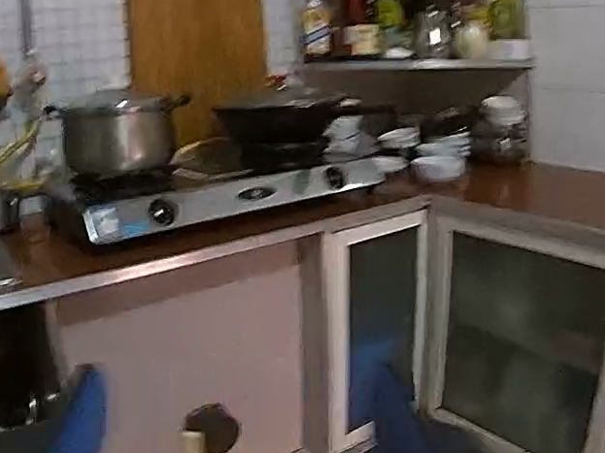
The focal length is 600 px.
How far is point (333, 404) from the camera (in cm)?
134.0
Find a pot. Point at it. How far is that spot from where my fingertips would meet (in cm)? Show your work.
Where the fingertips would meet: pixel (239, 380), depth ~ 12.9 cm
Pot: pixel (116, 133), depth ~ 116.2 cm
Forward = object depth - fingertip depth = 116.2 - 12.9 = 103.3 cm
Right of the fingertips ~ -23.4 cm
Down from the fingertips ~ -20.0 cm
Distance = sqrt(forward**2 + right**2 + down**2) = sqrt(103.3**2 + (-23.4)**2 + (-20.0)**2) = 107.8 cm
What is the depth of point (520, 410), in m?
1.263
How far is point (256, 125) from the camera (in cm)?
136.4
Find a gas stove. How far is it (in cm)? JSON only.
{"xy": [99, 215], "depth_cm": 104.3}
